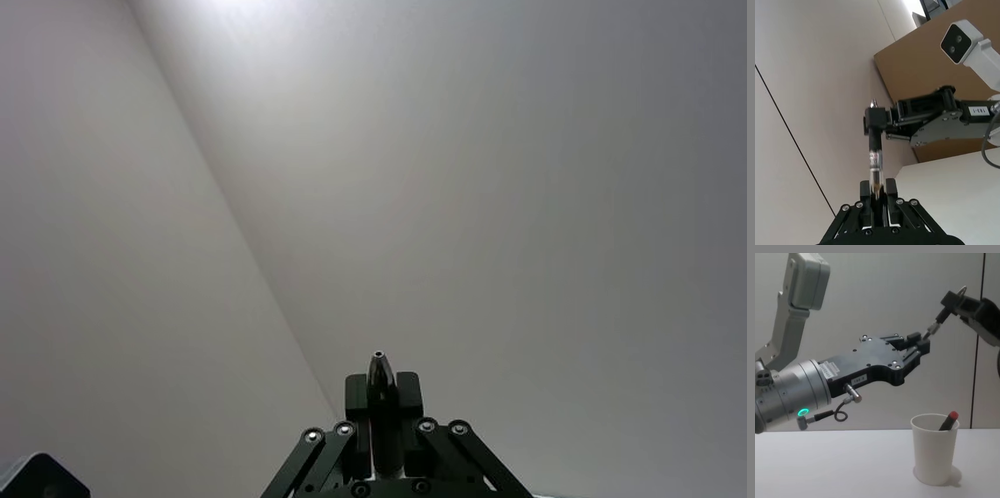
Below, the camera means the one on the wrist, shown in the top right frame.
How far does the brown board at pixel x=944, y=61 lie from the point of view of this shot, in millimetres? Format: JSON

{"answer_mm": 820}

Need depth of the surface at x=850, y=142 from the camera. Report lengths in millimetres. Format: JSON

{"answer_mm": 683}

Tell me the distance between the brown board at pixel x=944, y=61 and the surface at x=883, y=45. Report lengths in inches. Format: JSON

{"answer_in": 16.0}

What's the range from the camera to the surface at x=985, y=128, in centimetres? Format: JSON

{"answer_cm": 22.3}

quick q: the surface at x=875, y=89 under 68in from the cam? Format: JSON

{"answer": true}

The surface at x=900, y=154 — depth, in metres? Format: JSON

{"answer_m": 0.934}

